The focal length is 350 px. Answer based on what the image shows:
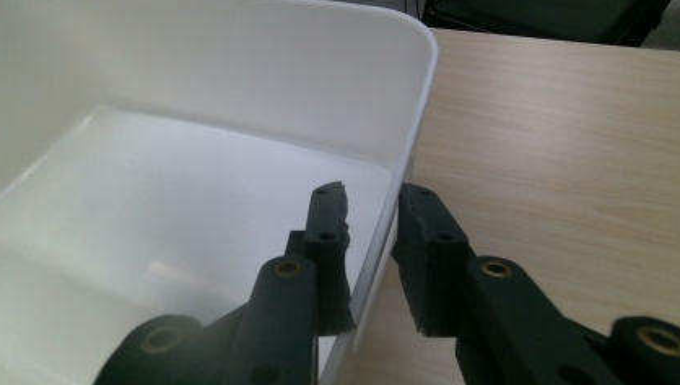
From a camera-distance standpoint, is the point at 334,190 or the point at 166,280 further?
the point at 166,280

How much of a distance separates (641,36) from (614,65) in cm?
62.3

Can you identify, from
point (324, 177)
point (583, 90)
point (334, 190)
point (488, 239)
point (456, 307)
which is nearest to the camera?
point (456, 307)

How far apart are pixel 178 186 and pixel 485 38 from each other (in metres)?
0.274

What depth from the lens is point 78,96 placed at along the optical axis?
0.865 ft

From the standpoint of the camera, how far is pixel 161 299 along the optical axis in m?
0.190

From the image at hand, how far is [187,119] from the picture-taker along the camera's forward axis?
26.6cm

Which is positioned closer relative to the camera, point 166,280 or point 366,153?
point 166,280

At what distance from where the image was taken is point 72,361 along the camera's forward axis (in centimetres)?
17.4

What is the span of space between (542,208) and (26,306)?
0.292m

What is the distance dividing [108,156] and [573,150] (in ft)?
1.038

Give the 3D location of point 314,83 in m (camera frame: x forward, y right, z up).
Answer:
(0.208, -0.015, 0.064)

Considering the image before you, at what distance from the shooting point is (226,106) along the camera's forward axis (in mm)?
245

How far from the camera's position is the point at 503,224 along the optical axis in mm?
196

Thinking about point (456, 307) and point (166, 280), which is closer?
point (456, 307)

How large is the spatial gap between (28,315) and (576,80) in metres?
0.382

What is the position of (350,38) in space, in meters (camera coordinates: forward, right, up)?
(0.180, 0.005, 0.079)

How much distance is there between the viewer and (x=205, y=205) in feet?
0.731

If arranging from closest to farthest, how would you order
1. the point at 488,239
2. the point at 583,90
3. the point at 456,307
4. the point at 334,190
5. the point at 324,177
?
the point at 456,307 < the point at 334,190 < the point at 488,239 < the point at 324,177 < the point at 583,90

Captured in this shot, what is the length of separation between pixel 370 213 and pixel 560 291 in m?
0.103

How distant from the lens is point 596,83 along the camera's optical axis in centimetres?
25.6

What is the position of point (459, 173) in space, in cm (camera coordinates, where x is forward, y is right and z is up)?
(21.9, 7.4, 1.2)

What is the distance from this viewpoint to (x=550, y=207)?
200 millimetres
